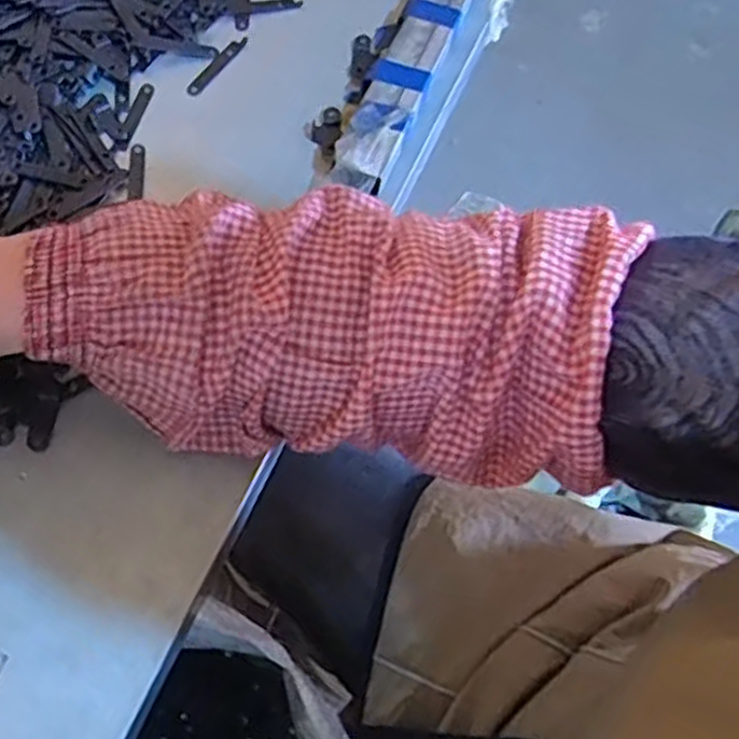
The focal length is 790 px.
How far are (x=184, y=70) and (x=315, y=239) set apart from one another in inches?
7.52

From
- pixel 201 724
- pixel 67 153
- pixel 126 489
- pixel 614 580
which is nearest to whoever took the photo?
pixel 126 489

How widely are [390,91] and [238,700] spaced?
51.7 centimetres

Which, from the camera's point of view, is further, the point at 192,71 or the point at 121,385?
the point at 192,71

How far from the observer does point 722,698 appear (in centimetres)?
26.3

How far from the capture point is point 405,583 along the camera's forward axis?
0.557m

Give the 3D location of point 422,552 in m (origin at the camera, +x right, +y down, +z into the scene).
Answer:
(0.032, 0.121, 0.556)

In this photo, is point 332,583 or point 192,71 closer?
point 192,71

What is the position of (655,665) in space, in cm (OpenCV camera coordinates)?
(9.5, 10.0, 29.8)

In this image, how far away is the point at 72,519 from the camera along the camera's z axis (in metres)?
0.345

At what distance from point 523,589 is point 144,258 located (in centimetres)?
35.8

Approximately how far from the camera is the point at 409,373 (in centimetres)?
33.0

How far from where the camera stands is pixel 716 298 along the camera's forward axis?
0.300 m

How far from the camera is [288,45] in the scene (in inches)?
18.83

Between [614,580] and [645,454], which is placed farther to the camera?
[614,580]

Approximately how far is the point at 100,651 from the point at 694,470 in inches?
9.53

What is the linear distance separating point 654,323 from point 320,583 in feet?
1.134

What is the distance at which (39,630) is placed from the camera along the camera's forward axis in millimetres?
324

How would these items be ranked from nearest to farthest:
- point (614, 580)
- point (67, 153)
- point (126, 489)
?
point (126, 489)
point (67, 153)
point (614, 580)

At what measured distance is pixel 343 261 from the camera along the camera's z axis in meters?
0.333

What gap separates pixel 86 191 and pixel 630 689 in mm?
337

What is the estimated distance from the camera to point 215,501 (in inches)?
13.99

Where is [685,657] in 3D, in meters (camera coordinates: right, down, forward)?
(0.099, 0.092, 0.282)
